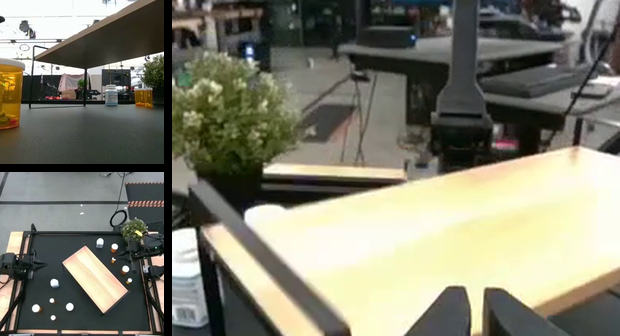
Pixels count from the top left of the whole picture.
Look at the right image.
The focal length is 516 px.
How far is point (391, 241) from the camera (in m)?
0.345
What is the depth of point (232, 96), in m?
0.616
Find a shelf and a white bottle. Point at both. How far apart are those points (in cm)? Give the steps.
Shelf: pixel (547, 228), depth ≈ 37.0 cm
White bottle: pixel (185, 275), depth ≈ 46.9 cm
Gap in the image plane ≈ 31.0 cm
Depth gap = 46.9 - 37.0 = 9.9 cm
Distance = sqrt(gap in the image plane^2 + depth gap^2) = sqrt(31.0^2 + 9.9^2) = 32.5 cm
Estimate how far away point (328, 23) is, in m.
4.938
